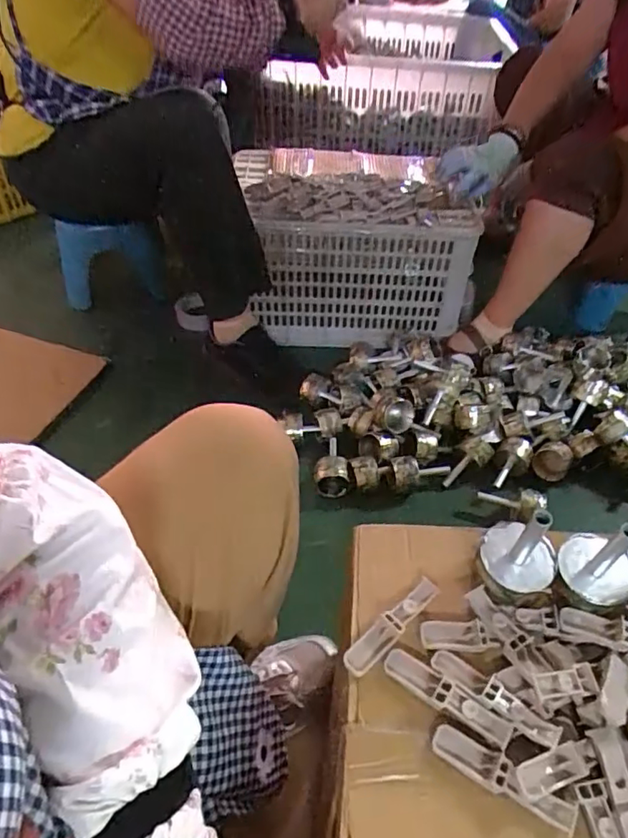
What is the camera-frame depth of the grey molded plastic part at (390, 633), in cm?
44.8
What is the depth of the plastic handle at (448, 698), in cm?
41.1
